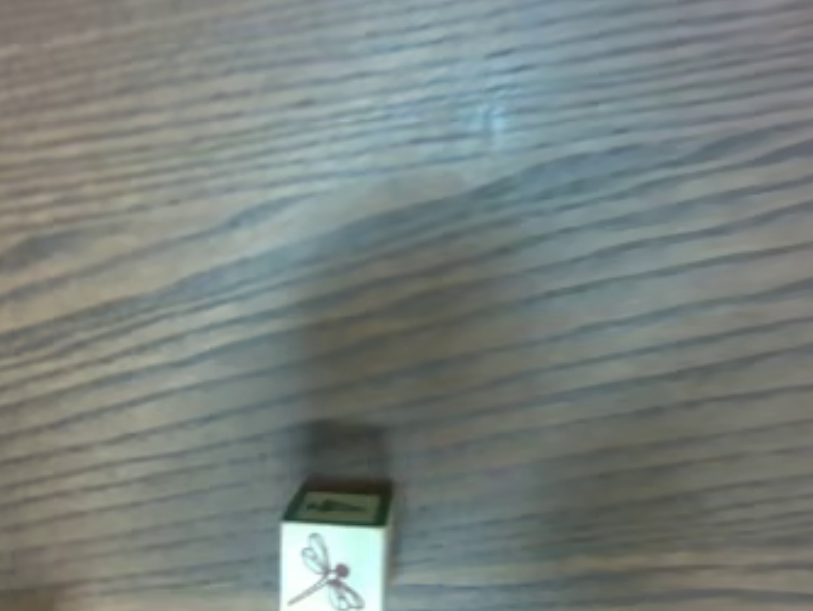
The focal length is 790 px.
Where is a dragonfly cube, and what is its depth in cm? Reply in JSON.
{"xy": [334, 529], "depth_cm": 21.9}
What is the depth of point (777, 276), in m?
0.221
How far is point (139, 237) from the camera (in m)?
0.238
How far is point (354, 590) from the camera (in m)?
0.222
